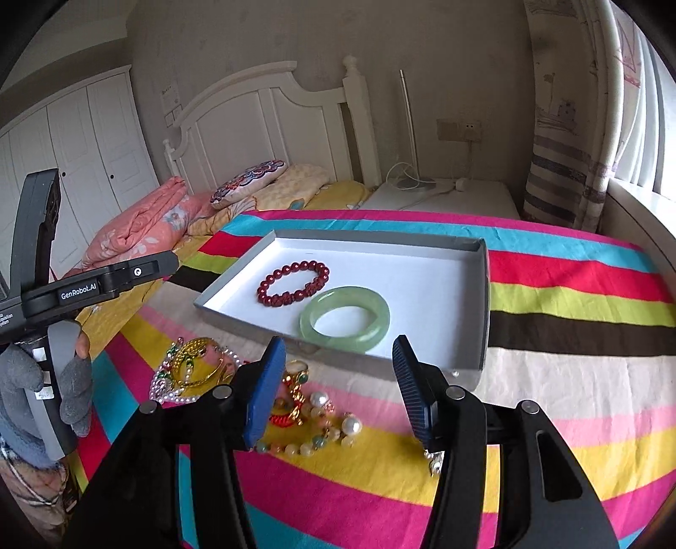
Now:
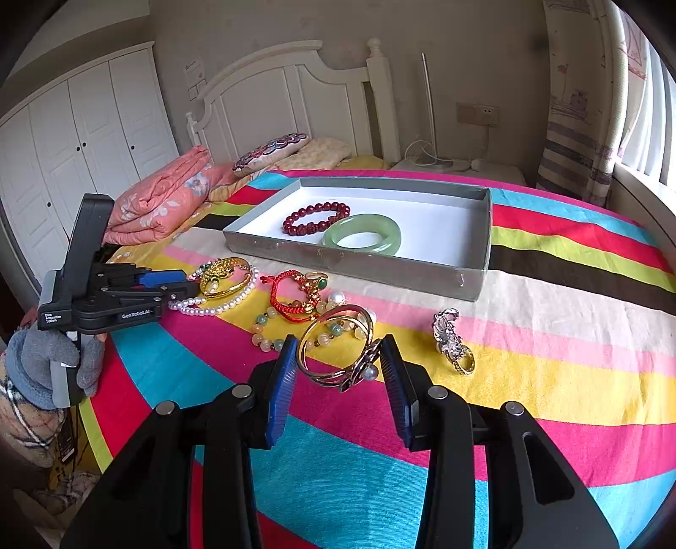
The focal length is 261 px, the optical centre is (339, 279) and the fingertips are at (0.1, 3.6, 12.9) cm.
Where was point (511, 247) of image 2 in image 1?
[509, 312]
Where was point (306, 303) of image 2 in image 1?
[287, 408]
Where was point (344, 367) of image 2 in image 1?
[331, 476]
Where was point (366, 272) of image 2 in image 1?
[350, 364]
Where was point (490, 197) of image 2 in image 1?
[485, 247]
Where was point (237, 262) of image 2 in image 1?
[211, 342]
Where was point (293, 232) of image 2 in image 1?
[267, 302]
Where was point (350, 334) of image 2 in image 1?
[335, 443]
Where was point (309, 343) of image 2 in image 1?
[294, 452]
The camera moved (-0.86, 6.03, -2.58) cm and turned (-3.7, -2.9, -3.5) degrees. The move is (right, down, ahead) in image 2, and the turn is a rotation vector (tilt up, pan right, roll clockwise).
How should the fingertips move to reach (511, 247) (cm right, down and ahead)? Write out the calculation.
Match in image 1: (509, 312)
Lens distortion: too large to triangulate
Estimated depth ≈ 22.5 cm
Right of the camera ≈ 17.6 cm
Down from the camera ≈ -3.2 cm
Offset = (right, down, depth) - fingertips = (17.6, -3.2, 22.5) - (0.1, 3.6, 12.9) = (17.5, -6.8, 9.6) cm
Is that point where the fingertips would close? no
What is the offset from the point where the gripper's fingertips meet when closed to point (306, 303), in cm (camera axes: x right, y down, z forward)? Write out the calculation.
Match in image 1: (287, 408)
Lens distortion: too large to triangulate
Estimated depth ≈ 19.8 cm
Right of the camera = (x - centre x) · depth / focal length = (306 - 339) · 19.8 / 261 = -2.5 cm
Down from the camera = (y - centre y) · depth / focal length = (303 - 279) · 19.8 / 261 = 1.8 cm
Offset = (right, down, depth) - fingertips = (-2.5, 1.8, 19.8) - (0.1, 3.6, 12.9) = (-2.6, -1.8, 6.9) cm
Is that point where the fingertips would close? no
